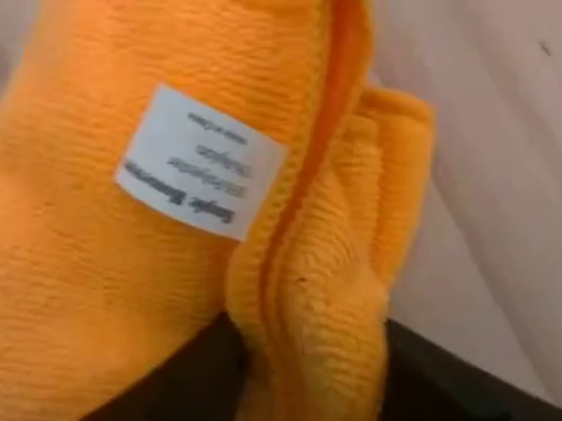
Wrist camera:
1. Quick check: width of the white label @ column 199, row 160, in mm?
approx. 27 millimeters
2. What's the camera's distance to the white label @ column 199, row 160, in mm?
approx. 87 millimeters
